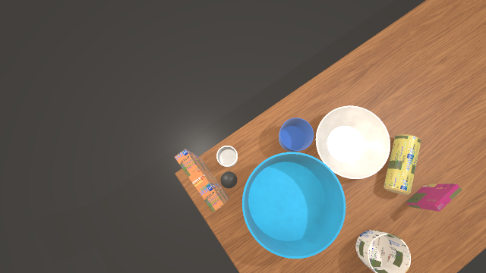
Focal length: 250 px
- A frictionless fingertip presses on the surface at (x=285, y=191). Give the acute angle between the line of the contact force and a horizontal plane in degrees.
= 90
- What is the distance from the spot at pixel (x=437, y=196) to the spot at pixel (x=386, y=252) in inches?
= 7
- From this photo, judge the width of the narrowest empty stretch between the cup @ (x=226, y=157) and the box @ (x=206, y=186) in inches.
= 1
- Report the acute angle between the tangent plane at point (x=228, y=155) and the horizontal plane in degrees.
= 0
